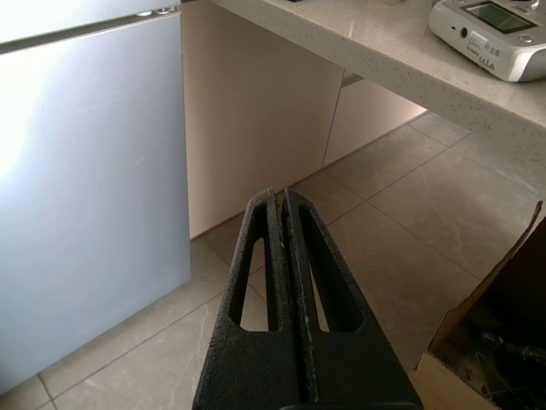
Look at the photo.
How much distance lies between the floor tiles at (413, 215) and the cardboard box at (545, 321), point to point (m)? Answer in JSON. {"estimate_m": 0.496}
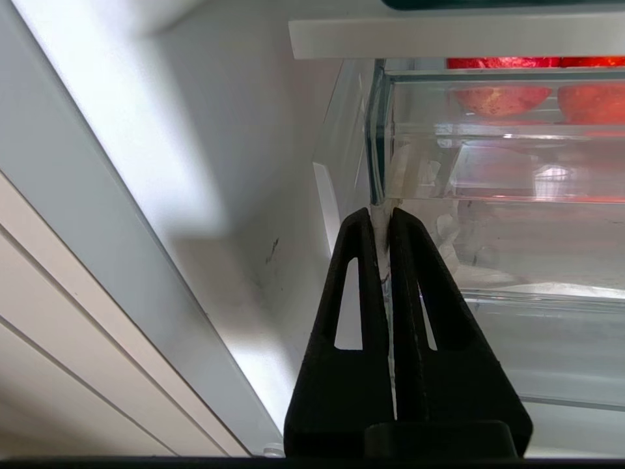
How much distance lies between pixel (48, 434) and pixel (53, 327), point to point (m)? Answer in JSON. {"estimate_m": 0.192}
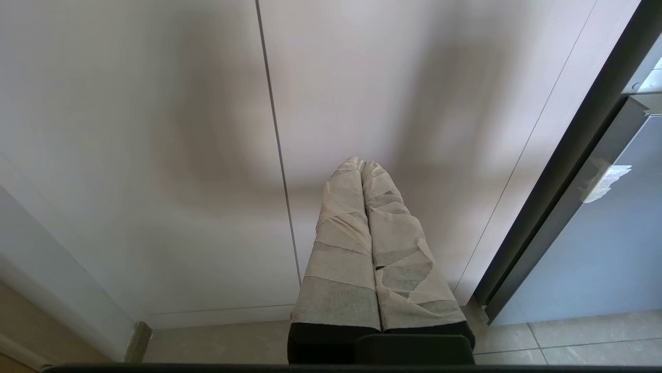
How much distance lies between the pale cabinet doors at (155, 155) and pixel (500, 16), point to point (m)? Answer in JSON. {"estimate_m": 0.545}
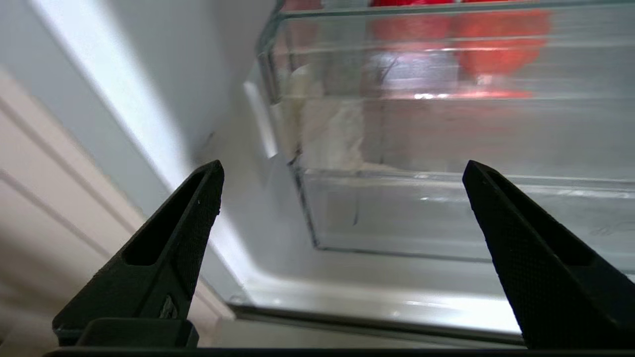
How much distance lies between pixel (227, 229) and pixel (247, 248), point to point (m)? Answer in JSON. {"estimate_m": 0.023}
